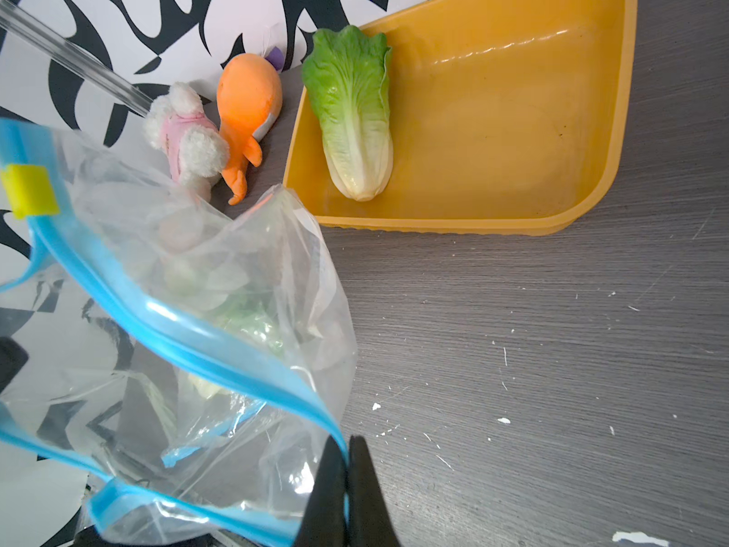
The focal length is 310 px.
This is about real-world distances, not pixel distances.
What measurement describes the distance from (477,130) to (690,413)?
0.303 meters

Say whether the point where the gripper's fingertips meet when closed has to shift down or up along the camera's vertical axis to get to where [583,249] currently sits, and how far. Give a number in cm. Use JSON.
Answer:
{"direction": "up", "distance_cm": 7.3}

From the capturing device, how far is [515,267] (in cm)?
32.1

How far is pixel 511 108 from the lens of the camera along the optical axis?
34.3cm

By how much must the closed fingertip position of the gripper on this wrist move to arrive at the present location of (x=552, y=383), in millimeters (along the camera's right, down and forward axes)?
(175, 42, 192)

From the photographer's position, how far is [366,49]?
348 millimetres

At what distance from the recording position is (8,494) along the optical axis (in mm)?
525

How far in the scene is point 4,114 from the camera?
527mm

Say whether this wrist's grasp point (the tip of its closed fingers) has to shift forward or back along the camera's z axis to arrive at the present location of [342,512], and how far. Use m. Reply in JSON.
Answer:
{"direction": "back", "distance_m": 0.028}

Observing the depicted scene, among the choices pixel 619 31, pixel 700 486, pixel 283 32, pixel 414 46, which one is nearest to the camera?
pixel 700 486

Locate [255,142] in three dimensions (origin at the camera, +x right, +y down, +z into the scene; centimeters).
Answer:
(-18.9, -20.9, 52.2)

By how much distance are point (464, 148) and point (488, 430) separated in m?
0.286

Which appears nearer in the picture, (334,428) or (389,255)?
(334,428)

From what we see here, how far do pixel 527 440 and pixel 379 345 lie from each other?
0.562ft

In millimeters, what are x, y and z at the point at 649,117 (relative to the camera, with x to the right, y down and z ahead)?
(260, -133, 292)

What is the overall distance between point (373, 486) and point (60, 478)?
0.867 metres

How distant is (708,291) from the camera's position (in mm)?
250

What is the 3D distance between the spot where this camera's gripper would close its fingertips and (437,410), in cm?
26.2

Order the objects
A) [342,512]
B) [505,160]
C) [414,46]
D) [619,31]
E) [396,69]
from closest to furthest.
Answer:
1. [342,512]
2. [619,31]
3. [505,160]
4. [414,46]
5. [396,69]

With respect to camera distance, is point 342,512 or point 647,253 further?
point 647,253

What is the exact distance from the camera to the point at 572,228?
11.94 inches

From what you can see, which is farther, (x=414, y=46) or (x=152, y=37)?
(x=152, y=37)

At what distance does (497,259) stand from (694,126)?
0.609 feet

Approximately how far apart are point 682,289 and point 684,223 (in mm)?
52

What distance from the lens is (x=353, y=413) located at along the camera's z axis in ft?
1.229

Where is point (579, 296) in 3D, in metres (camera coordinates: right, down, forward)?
(0.197, 0.020, 0.290)

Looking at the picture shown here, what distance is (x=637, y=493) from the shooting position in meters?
0.244
